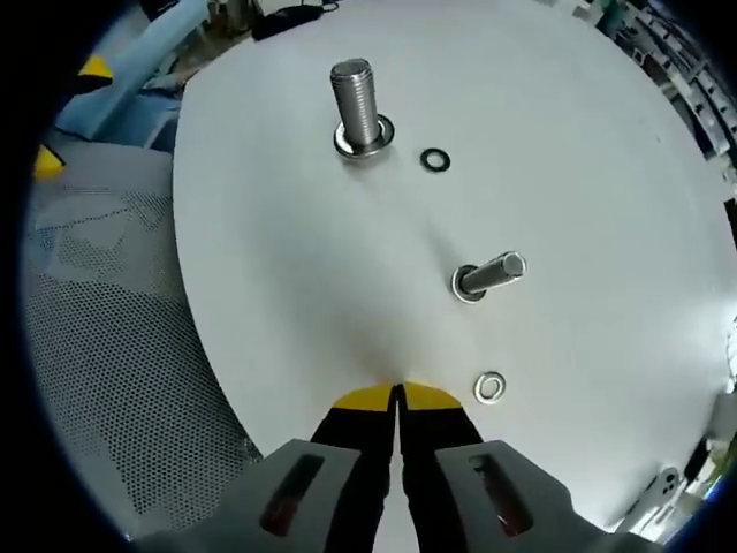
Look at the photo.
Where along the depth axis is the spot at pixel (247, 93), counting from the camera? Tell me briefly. Maybe 0.169 m.
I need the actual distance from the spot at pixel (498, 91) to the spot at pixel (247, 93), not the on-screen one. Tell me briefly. About 0.246 m, straight-line.
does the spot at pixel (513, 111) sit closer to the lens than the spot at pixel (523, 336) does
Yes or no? No
